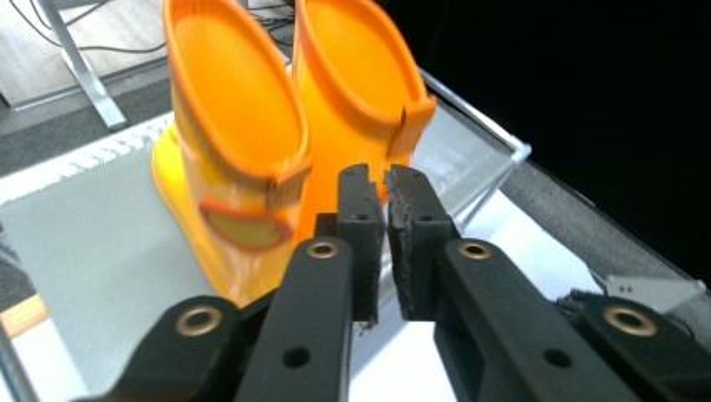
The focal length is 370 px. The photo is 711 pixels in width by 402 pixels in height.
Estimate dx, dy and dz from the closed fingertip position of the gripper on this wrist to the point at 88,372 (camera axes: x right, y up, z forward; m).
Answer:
(-0.180, -0.117, 0.129)

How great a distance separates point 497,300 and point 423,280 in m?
0.03

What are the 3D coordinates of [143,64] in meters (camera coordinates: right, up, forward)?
(-0.953, 0.615, 1.621)

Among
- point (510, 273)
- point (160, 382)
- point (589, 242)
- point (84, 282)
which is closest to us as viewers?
point (160, 382)

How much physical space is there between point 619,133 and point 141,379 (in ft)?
4.78

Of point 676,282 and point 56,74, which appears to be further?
point 56,74

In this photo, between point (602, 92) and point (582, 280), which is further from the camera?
point (602, 92)

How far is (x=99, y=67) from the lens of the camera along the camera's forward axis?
155.9 cm

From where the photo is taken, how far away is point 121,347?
24.8 centimetres

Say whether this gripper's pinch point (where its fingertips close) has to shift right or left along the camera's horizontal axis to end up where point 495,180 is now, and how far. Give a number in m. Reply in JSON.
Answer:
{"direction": "right", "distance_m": 0.145}

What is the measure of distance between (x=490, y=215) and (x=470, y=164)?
23.0 cm

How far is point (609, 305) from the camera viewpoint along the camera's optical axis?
6.3 centimetres

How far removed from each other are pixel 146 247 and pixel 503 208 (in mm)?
526

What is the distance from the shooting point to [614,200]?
129.7 centimetres

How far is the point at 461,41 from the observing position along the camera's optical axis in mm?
1410

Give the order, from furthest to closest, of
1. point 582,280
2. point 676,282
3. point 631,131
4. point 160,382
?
point 631,131 > point 582,280 > point 676,282 > point 160,382

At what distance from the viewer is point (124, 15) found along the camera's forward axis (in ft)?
5.82

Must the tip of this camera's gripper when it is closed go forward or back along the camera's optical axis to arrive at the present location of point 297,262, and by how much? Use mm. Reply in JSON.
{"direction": "back", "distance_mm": 35}

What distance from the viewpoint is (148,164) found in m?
0.33

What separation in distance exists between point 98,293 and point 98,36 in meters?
1.91

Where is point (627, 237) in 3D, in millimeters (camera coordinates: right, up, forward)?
(1048, -138, 1389)

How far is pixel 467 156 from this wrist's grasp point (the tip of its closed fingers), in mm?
326

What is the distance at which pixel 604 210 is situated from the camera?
1344 millimetres

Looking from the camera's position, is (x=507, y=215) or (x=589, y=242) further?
(x=589, y=242)

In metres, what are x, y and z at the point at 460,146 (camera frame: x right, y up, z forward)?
(0.120, 0.063, 0.417)

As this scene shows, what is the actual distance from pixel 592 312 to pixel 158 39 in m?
2.10

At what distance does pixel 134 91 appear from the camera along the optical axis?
1.52 m
